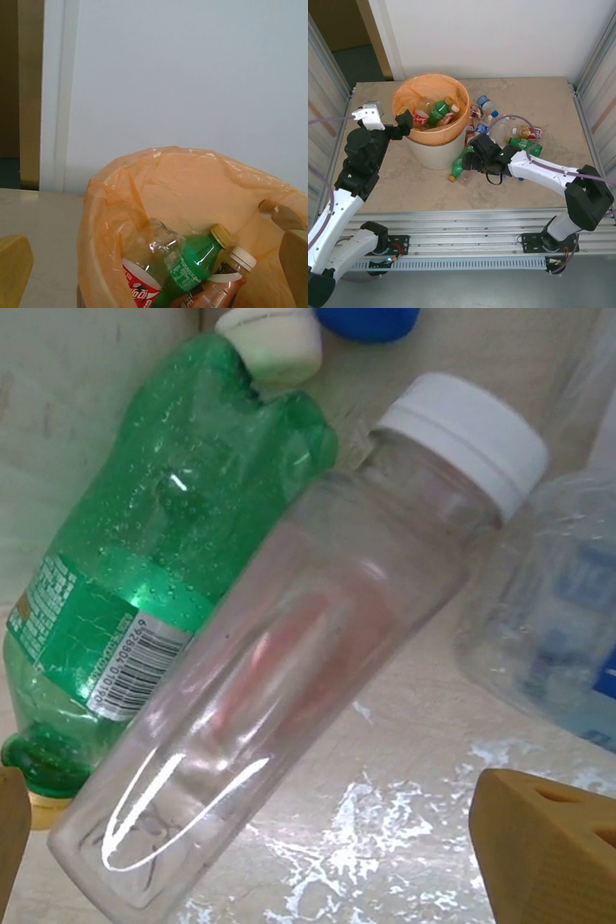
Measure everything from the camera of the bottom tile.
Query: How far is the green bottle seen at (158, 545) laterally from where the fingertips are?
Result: Estimate: 2.4 centimetres left.
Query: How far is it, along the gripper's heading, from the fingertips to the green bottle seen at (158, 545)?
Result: 5.7 centimetres ahead.
